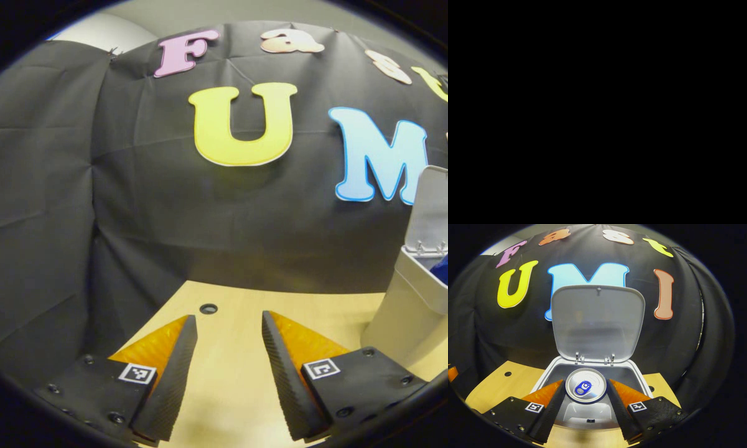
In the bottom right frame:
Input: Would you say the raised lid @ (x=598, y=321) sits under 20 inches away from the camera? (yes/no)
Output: yes
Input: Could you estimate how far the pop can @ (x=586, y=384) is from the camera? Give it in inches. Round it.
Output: 5 inches
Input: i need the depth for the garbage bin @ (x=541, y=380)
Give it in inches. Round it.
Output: 6 inches
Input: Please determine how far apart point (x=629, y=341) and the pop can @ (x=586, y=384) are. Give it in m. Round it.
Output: 0.14 metres
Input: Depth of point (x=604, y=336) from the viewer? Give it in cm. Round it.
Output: 21 centimetres
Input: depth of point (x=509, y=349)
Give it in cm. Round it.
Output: 45 centimetres
